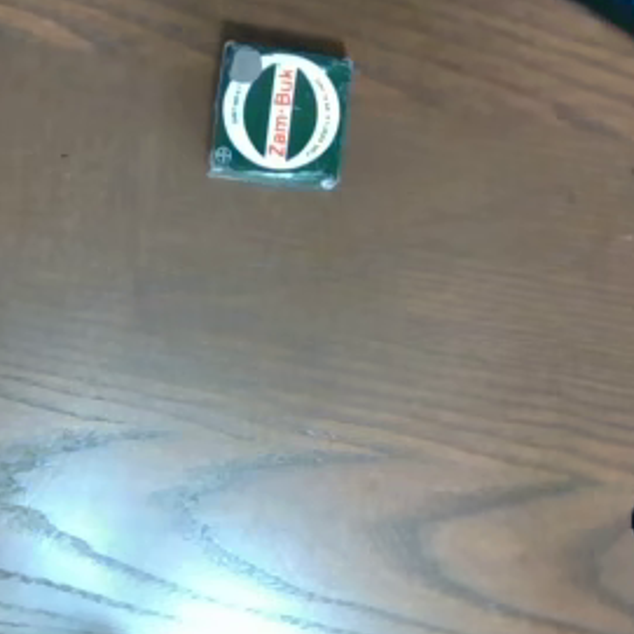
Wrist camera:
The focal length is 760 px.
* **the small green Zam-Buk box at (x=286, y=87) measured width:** 6.2 centimeters.
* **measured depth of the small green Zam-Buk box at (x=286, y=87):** 36.3 centimeters.
